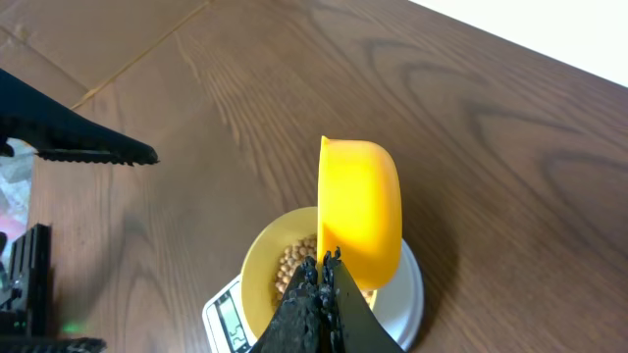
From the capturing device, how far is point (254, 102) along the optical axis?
52.9 centimetres

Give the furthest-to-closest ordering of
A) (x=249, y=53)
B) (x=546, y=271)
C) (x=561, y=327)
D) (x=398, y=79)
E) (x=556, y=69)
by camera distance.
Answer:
(x=249, y=53) > (x=398, y=79) > (x=556, y=69) > (x=546, y=271) > (x=561, y=327)

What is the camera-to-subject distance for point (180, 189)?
0.496 m

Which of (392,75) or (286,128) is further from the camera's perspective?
(286,128)

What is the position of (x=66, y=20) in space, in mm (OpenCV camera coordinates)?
(-544, -344, 700)

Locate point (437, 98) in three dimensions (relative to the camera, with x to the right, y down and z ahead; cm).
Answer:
(15.4, -9.3, 38.8)

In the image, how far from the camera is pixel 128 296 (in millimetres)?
431

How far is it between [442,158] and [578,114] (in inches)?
5.24

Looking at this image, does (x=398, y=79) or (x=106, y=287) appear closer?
(x=398, y=79)

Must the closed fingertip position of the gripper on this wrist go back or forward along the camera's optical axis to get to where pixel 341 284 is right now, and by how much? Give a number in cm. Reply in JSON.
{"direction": "back", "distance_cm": 1.8}

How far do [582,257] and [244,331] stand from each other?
0.306 meters

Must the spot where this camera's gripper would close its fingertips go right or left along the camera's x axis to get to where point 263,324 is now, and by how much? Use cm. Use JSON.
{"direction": "left", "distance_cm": 3.9}

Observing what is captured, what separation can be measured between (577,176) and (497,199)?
6.9 cm

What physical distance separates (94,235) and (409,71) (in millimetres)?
559

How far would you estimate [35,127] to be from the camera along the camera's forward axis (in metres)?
0.151

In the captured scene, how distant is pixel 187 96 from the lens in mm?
623

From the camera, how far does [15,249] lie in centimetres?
56.0

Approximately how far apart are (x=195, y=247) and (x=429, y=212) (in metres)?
0.298

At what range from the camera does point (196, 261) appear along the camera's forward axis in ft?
1.352

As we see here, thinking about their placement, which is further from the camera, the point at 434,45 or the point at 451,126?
the point at 434,45

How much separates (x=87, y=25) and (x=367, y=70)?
2.226 ft

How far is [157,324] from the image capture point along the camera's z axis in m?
0.388

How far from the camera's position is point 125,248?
1.579 feet

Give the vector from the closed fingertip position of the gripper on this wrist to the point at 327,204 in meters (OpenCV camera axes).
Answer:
(0.006, -0.025, 0.016)

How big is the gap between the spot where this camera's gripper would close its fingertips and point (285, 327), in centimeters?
3.4

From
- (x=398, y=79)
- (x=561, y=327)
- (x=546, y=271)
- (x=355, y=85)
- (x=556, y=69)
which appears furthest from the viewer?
(x=355, y=85)

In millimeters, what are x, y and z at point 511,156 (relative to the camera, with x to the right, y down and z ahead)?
(202, -18, 318)
